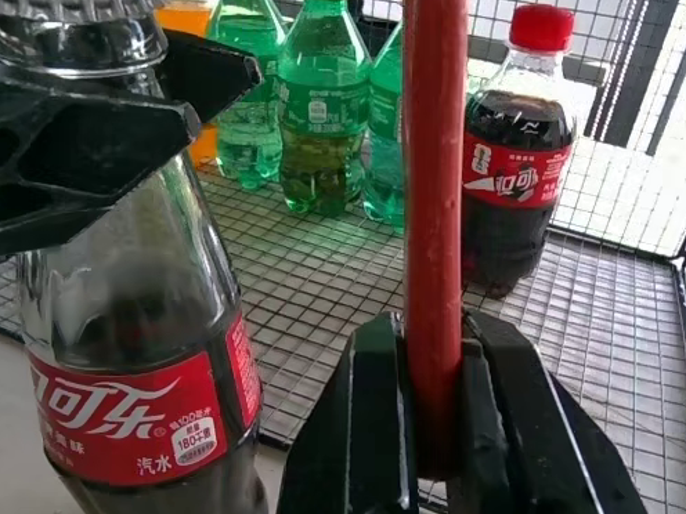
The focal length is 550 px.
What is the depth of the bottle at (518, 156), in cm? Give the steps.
True span ≈ 14.6 cm
Edge pixels: (512, 287), (526, 6)
Apparent span = √((526 - 512)² + (287 - 6)²) = 281 px
Distance from the camera = focal length · true span / apparent span = 550 · 14.6 / 281 = 28.6 cm
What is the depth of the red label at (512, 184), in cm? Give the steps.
True span ≈ 3.0 cm
Edge pixels: (509, 207), (517, 149)
Apparent span = √((517 - 509)² + (207 - 149)²) = 59 px
Distance from the camera = focal length · true span / apparent span = 550 · 3.0 / 59 = 28.0 cm
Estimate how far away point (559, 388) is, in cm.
7.1
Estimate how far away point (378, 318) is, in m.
0.09
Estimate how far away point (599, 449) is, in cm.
6.3
